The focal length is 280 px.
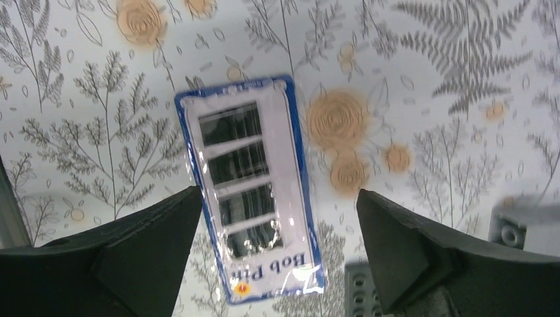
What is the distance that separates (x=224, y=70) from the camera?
0.610 ft

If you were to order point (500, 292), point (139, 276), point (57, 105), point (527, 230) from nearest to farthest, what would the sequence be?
1. point (500, 292)
2. point (139, 276)
3. point (57, 105)
4. point (527, 230)

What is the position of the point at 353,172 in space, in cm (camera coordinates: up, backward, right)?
(-0.8, -21.1, 5.4)

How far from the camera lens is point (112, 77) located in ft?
0.59

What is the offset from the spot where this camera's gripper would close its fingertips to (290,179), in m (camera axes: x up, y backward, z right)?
(0.006, -0.058, 0.009)

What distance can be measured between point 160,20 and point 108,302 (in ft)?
0.54

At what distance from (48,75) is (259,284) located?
205 mm

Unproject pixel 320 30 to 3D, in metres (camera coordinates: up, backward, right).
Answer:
(0.086, -0.186, 0.026)

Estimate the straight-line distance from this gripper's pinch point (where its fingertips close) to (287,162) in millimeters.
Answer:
58

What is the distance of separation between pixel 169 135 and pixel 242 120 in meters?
0.05

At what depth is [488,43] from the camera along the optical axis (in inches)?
7.81

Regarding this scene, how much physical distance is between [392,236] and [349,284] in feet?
0.45

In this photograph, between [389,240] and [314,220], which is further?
[314,220]

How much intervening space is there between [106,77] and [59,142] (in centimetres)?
5.5

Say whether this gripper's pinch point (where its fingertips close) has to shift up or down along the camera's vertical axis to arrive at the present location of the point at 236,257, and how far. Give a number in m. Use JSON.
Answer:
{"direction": "down", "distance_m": 0.055}

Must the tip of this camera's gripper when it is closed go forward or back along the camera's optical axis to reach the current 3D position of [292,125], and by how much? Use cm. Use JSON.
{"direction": "forward", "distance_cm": 4.9}

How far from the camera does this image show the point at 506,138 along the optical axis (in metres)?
0.22

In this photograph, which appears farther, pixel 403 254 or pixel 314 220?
pixel 314 220

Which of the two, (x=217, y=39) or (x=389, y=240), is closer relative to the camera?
(x=389, y=240)

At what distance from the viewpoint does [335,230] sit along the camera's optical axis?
8.69 inches

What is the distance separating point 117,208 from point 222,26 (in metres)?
0.14

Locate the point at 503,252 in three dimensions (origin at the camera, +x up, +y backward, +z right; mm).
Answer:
(-22, -69, 55)

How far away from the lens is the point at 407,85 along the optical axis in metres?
0.20

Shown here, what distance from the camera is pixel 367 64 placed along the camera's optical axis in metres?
0.19

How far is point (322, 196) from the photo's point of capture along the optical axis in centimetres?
21.3

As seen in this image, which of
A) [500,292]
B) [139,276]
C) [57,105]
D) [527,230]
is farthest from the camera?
[527,230]

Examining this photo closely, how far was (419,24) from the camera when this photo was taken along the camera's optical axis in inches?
7.52
